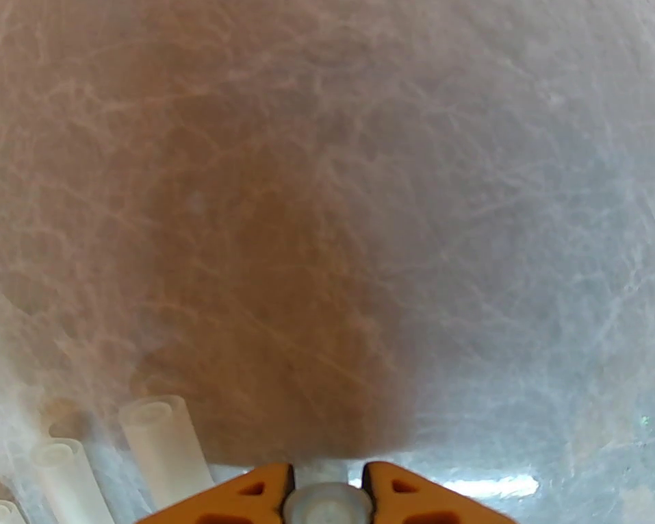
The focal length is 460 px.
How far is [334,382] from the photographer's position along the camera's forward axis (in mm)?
96

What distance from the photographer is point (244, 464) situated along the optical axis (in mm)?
99

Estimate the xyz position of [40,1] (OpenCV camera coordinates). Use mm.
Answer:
(-65, -59, 75)

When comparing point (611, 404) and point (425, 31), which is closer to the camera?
point (425, 31)

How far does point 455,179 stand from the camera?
9.0 centimetres

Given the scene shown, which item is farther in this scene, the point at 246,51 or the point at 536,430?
the point at 536,430

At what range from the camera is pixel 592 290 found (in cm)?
9.8

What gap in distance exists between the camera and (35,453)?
9.0cm

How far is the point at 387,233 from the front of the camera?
0.091 m

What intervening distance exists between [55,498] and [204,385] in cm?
5.1

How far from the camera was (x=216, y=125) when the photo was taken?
8.5cm

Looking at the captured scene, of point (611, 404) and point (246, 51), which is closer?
point (246, 51)

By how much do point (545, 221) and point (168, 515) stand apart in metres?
0.095

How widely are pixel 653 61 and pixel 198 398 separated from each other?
14.2 cm

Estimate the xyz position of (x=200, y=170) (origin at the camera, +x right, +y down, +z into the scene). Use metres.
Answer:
(-0.025, -0.018, 0.086)

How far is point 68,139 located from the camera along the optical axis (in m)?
0.082

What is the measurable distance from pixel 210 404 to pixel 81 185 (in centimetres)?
5.4
